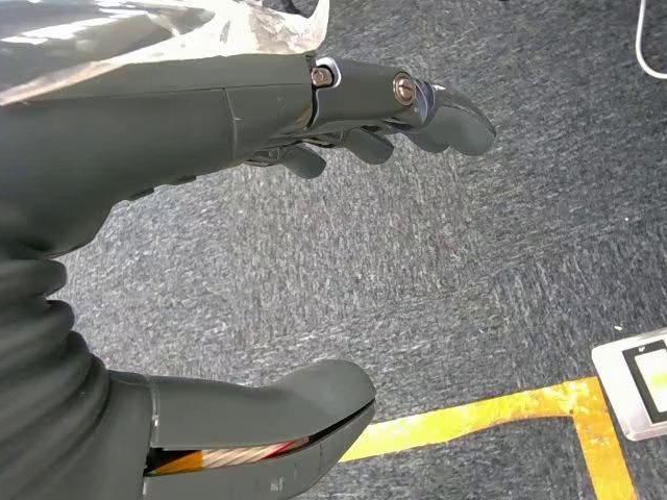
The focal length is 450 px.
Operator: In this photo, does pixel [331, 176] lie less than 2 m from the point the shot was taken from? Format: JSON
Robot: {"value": true}
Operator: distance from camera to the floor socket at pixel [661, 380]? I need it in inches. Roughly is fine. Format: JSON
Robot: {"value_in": 20}
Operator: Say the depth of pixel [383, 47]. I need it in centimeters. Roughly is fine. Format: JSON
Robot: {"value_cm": 93}
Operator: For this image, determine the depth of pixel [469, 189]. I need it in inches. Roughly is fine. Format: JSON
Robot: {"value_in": 28}
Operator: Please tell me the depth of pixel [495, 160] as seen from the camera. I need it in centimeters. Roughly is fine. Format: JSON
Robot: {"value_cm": 71}
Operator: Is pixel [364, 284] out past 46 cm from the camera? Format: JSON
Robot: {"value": true}
